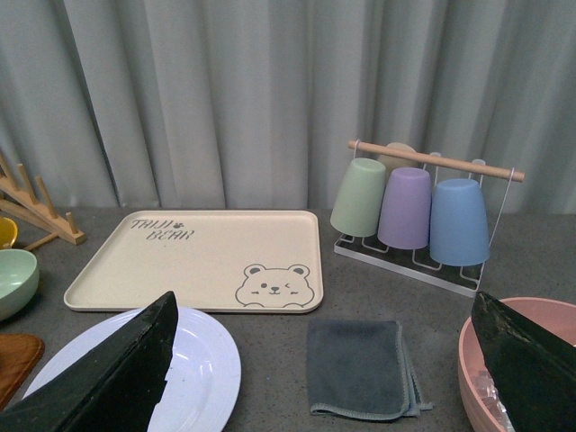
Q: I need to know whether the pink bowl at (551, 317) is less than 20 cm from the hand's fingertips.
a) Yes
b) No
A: b
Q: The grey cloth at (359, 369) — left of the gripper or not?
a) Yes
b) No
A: b
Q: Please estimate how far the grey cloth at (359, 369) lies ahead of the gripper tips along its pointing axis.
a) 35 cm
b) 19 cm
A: b
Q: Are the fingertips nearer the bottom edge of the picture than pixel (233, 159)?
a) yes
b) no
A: a
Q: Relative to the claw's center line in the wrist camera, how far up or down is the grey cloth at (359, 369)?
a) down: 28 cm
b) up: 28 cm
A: a
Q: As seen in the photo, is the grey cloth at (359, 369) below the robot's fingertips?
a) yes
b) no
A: a
